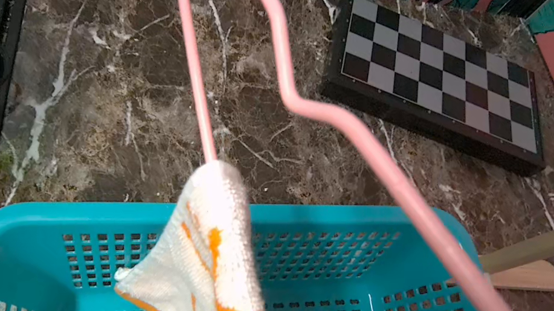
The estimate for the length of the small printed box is 10.8 in.
